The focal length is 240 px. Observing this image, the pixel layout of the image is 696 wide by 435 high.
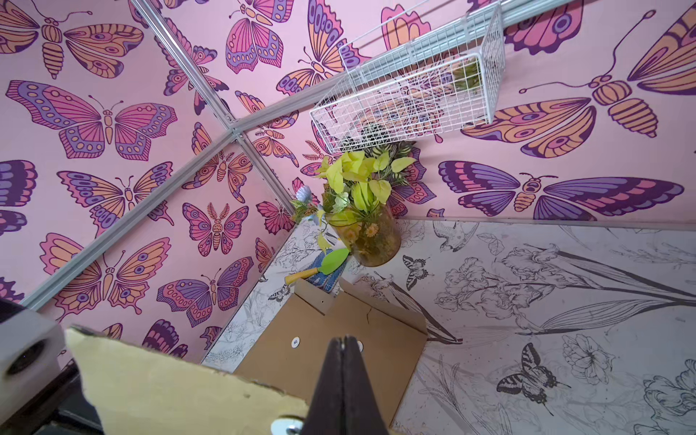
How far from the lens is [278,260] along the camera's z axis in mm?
880

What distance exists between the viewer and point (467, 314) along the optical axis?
0.472 m

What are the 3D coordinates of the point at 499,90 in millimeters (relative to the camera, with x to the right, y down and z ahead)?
(275, -199, 426)

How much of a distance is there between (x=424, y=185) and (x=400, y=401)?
0.448m

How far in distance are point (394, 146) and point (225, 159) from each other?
0.615 metres

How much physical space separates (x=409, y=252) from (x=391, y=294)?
0.116 m

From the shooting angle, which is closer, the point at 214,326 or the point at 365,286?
the point at 365,286

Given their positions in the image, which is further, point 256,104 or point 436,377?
point 256,104

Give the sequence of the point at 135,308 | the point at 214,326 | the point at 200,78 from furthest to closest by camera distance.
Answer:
the point at 214,326
the point at 200,78
the point at 135,308

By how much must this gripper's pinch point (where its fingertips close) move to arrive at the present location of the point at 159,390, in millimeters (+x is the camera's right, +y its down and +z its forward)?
(-93, 33, 29)

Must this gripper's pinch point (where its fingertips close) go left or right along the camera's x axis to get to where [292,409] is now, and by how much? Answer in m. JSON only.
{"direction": "left", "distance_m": 0.024}

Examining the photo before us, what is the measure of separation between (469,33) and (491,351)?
0.475 m

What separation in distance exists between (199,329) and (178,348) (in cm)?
6.9

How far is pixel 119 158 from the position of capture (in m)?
0.637

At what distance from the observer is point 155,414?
0.133 m

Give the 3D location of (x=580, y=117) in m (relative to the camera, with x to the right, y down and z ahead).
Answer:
(0.392, -0.146, 0.399)

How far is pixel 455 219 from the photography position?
65.4 centimetres

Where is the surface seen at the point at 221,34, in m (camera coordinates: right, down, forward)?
(-0.307, -0.426, 0.623)

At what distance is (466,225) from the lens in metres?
0.610

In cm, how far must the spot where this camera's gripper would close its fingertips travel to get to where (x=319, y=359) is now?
52.2

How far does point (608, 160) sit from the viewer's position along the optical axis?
42.1 cm

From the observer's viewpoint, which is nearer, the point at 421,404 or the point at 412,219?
the point at 421,404

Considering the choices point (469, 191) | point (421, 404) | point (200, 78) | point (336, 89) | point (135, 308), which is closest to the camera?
point (421, 404)

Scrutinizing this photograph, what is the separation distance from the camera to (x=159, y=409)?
0.429ft

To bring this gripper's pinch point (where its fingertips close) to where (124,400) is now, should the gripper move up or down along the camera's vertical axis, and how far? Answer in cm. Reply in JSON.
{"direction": "down", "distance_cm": 4.3}

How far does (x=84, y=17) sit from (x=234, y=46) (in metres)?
0.345

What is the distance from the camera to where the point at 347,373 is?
7.5 centimetres
